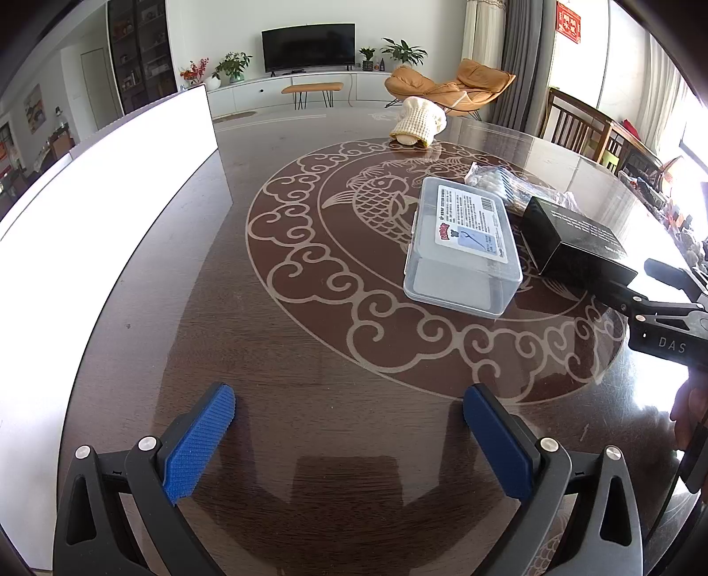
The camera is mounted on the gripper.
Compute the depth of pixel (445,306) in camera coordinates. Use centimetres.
14.4 centimetres

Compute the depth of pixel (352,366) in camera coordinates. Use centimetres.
12.5 centimetres

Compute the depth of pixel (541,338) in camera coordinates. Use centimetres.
13.2 centimetres

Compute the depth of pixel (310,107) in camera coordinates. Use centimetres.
199.7 centimetres

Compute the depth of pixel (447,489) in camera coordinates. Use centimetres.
9.0 centimetres

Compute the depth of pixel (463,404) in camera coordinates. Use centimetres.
10.9 centimetres

